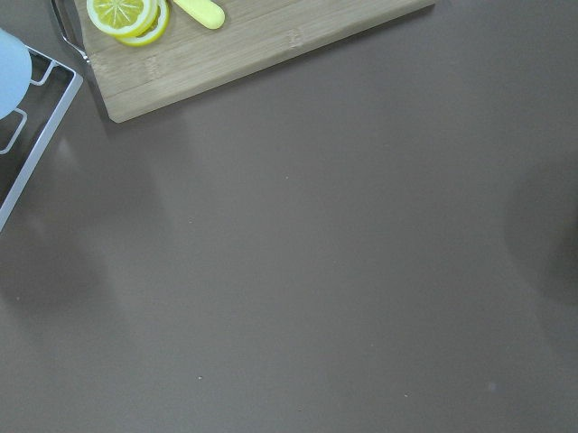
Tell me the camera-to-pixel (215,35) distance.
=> 38.7 cm
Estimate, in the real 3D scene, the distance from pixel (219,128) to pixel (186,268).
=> 13.5 cm
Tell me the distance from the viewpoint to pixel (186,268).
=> 39.2 cm
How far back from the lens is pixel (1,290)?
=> 39.3 cm
